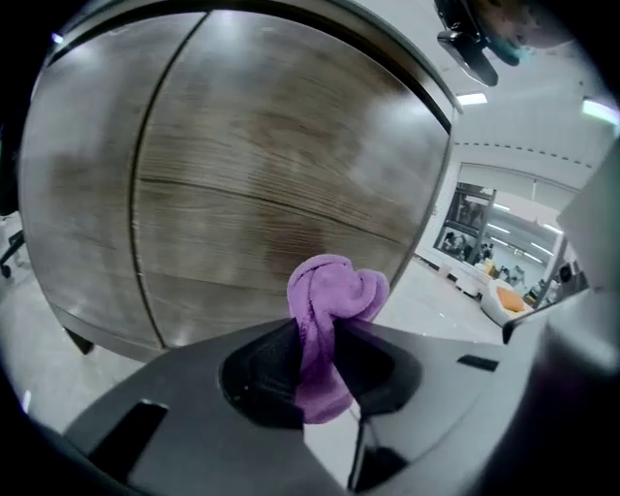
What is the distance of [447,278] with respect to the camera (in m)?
2.105

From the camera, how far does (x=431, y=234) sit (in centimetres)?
288.6

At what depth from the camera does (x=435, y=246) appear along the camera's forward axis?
287.4 cm

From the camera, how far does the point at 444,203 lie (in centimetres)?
263.9

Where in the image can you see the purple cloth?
(336,287)

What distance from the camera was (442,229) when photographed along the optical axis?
2.749 meters

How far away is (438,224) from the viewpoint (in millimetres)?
2770

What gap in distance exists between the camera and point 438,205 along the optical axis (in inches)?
107.59

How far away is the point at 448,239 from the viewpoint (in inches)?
104.42

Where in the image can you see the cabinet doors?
(262, 183)
